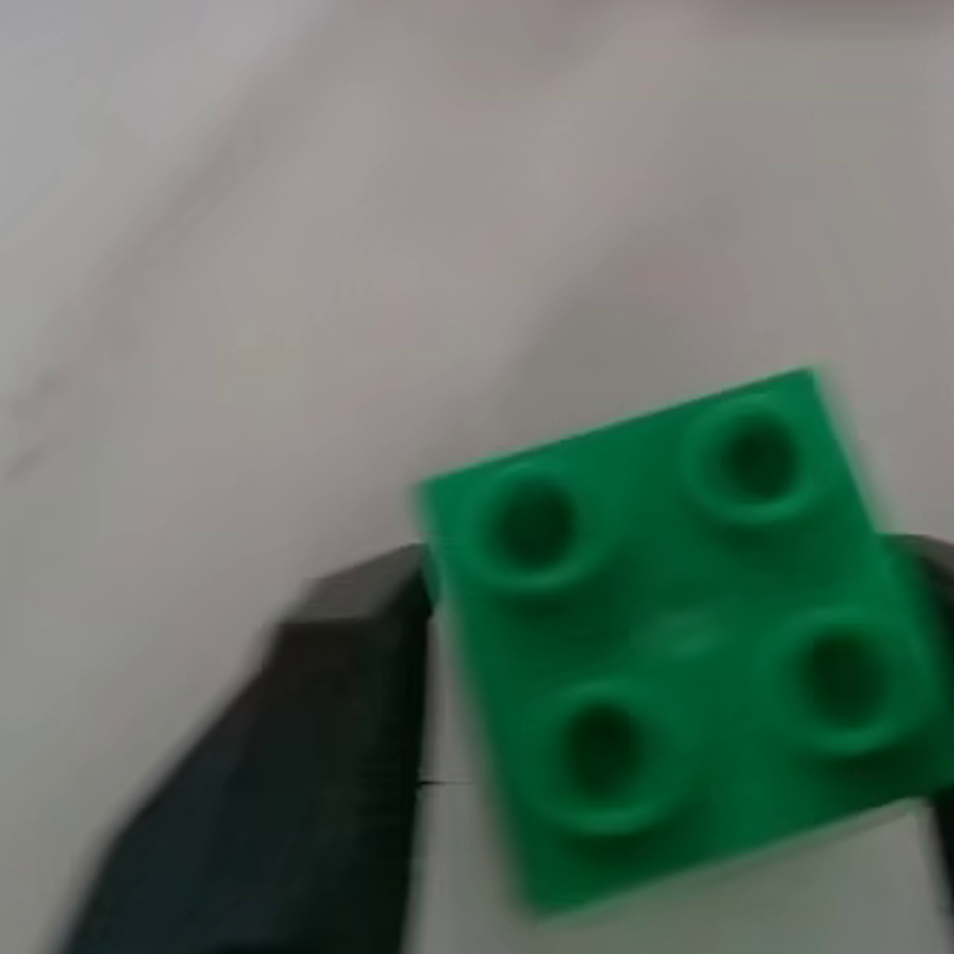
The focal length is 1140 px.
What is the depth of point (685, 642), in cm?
8.8
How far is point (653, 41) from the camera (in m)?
0.16
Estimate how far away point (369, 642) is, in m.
0.09
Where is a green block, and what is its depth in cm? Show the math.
Position in the image: (708, 665)
Edges: (475, 702), (904, 563)
Span in pixels = sqrt((904 - 475)^2 + (702 - 563)^2) = 451 px
Physical span: about 3.5 cm
Distance from the camera = focal length * physical span / span in pixels = 1140 * 3.5 / 451 = 8.8 cm
